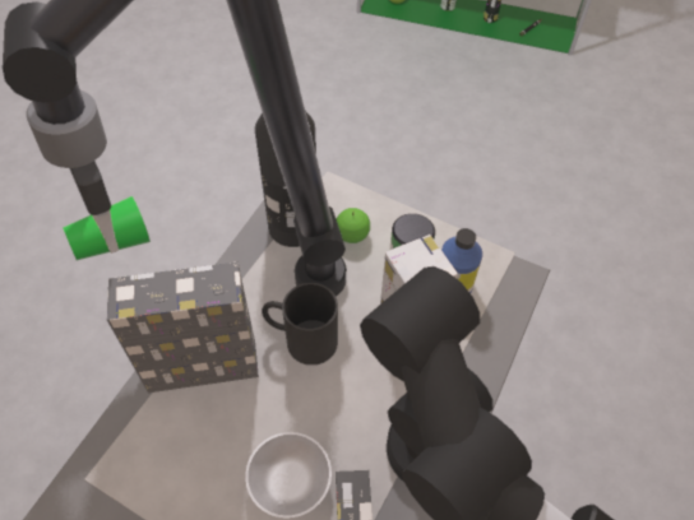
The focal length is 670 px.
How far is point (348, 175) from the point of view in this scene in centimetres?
205.7

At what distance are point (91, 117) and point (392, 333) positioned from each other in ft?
1.256

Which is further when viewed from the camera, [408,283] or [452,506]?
[408,283]

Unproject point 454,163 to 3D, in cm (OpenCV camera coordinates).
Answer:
(33.4, -29.8, 208.8)

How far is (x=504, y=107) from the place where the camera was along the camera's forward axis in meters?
2.235

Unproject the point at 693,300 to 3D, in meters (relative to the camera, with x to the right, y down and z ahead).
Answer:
(0.930, 0.108, 1.813)

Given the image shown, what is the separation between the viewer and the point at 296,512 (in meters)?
0.863

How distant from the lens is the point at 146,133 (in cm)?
215.1

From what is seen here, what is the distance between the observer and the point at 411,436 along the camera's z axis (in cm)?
80.4

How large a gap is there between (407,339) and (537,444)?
105.4 cm

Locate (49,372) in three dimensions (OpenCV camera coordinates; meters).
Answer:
(-0.745, 0.282, 1.668)

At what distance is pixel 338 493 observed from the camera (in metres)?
0.863

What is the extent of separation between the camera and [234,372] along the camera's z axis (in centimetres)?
97.0

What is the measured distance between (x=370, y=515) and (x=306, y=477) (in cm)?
10.7

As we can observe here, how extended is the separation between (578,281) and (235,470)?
123.9 cm

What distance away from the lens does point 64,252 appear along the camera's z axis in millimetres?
1878

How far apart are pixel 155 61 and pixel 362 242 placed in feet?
5.081

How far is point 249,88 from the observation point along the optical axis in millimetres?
2277

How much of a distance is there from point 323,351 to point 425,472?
36.9cm
